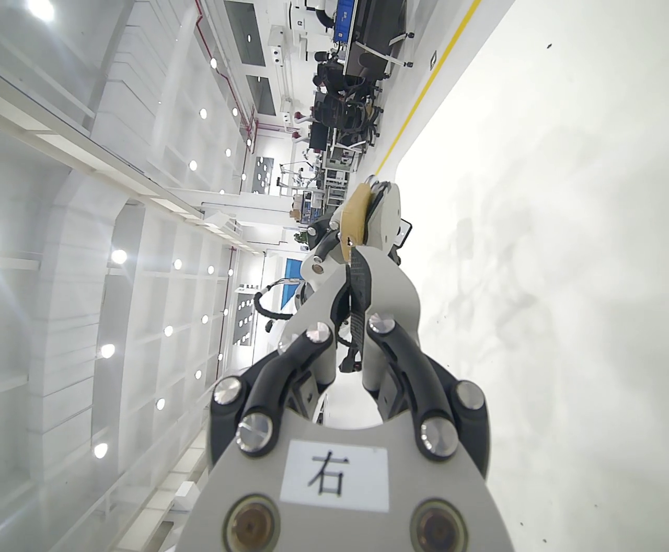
distance camera the lock seen at 354,220
A. 10 centimetres
B. 17 centimetres
Answer:
B.
what depth is pixel 572,491 at
A. 5 centimetres
B. 11 centimetres
C. 16 centimetres
D. 7 centimetres
Answer:
C.
How far is pixel 421,122 from me, looking through this camera?
A. 243 centimetres
B. 114 centimetres
Answer:
A.
Distance from camera: which is greater, pixel 100,457 or pixel 322,301?
A. pixel 322,301
B. pixel 100,457
Answer:
B.
How far is pixel 322,301 located from the lock seen at 354,220?
A. 12 centimetres
B. 18 centimetres
C. 9 centimetres
Answer:
C.
Of pixel 556,403 and pixel 258,177, which sits deeper in the scene?
A. pixel 258,177
B. pixel 556,403
Answer:
A.
the camera and pixel 192,257 less than 300 centimetres apart?
A. Yes
B. No
Answer:
B.
